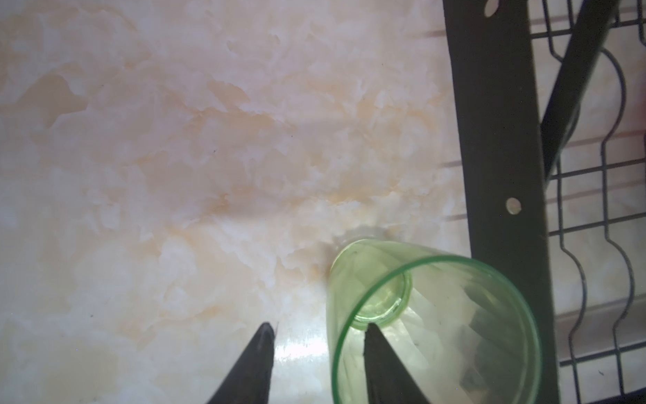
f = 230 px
### How far into the scene is the surface at (482, 145), counting from the camera (cm)?
Around 13.8 centimeters

### At what distance from the camera does the surface at (116, 47) appear (cm)?
Around 15.3 centimeters

### whats closer to the camera the surface at (40, 260) or the surface at (495, 281)
The surface at (495, 281)

### Report the depth value at the surface at (171, 174). (in cm)
Around 15.9 centimeters

